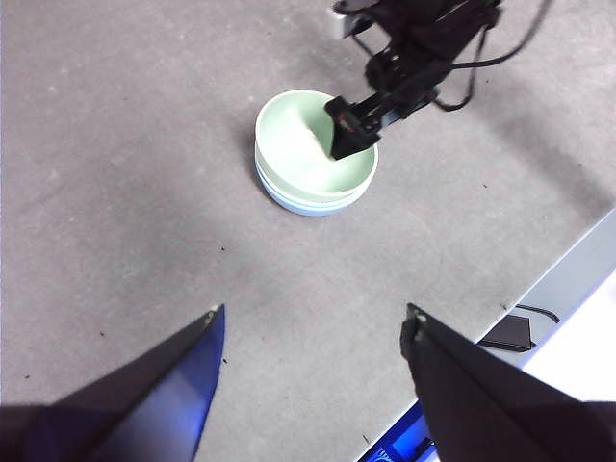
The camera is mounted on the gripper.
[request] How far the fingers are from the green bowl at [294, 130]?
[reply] 404 mm.
